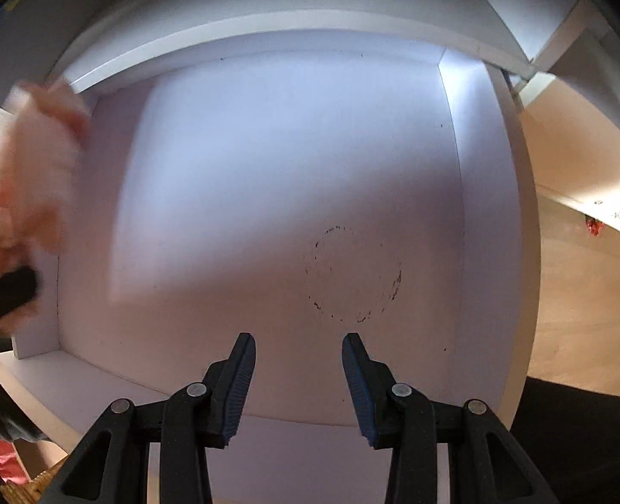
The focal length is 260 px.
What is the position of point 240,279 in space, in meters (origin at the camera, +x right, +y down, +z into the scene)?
(-0.054, 0.021, 0.197)

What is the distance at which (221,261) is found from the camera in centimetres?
19.9

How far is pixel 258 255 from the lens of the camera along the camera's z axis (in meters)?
0.197

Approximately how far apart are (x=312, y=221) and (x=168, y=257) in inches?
4.99

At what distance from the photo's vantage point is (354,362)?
0.093 meters

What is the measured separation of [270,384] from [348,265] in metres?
0.113

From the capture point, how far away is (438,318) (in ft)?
0.604

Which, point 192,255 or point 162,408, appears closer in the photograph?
point 162,408

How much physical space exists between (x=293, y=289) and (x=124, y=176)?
211 mm

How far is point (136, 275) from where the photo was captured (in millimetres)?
204

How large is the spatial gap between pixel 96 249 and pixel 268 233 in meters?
0.197

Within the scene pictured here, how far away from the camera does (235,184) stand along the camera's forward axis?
0.203m

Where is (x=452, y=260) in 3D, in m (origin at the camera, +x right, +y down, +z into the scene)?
(0.115, 0.006, 0.188)

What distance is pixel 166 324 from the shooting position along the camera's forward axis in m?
0.198

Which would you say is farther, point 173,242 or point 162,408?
point 173,242

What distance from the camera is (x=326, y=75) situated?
20.5 cm

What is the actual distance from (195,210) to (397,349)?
19.9cm

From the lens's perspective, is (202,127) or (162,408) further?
(202,127)

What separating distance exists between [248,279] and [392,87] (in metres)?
0.216

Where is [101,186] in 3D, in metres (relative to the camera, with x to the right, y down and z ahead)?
(-0.231, -0.078, 0.216)

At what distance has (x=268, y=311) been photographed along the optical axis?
0.193m
